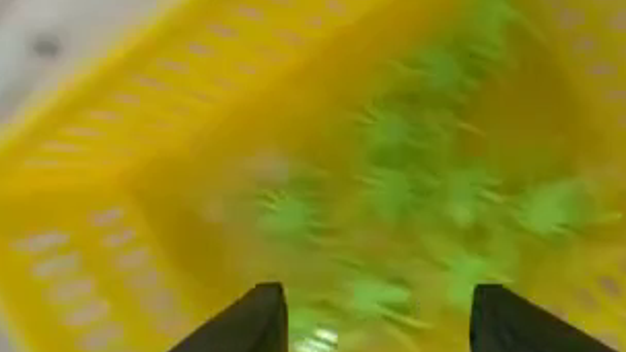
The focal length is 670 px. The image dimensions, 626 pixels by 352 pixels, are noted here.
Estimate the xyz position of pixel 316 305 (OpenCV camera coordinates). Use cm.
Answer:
(0.1, 3.7, 18.9)

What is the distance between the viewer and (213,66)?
160 millimetres

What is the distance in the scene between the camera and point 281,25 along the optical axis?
0.157m

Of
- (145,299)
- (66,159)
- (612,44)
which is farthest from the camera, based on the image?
(145,299)

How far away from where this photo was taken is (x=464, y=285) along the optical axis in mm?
177

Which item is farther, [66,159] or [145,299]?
[145,299]

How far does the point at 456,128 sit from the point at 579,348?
4.00 inches

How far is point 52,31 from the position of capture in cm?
20.3

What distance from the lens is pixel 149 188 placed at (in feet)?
0.642

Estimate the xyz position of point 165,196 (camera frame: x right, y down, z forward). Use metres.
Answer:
(-0.043, 0.006, 0.196)

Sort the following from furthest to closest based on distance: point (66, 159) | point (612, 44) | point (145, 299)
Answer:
1. point (145, 299)
2. point (66, 159)
3. point (612, 44)

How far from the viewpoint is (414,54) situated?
174 millimetres

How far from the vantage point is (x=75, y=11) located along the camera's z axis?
200 millimetres

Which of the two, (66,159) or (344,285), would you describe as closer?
(66,159)

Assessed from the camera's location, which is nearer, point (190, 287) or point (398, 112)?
point (398, 112)

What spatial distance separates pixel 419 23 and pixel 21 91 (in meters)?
0.123

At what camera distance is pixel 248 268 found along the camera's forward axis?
0.194 metres

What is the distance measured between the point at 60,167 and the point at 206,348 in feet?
0.338

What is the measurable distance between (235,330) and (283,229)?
0.106 m

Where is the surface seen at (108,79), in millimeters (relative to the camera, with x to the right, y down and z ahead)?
(-43, -20, 142)

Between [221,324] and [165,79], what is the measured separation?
0.082m

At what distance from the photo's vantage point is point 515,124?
171 mm

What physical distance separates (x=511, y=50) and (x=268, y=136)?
6.8 centimetres
